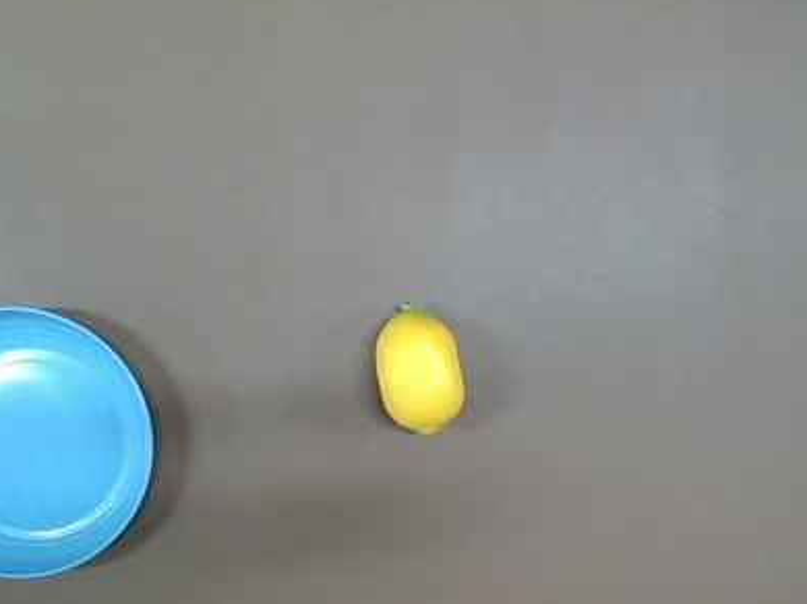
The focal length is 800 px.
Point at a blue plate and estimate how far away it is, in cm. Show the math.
Location: (15, 423)
Endpoints: (14, 309), (14, 576)
Span in the image = 576 - 309 = 267 px
Real span: about 19.4 cm
Distance = focal length * real span / span in the image = 800 * 19.4 / 267 = 58.1 cm
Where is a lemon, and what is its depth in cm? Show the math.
Location: (421, 377)
Endpoints: (406, 304), (430, 432)
Span in the image = sqrt((430 - 406)^2 + (432 - 304)^2) = 130 px
Real span: about 9.2 cm
Distance = focal length * real span / span in the image = 800 * 9.2 / 130 = 56.6 cm
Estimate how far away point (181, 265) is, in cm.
59.2
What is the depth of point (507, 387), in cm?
60.2
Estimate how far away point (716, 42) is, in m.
0.589
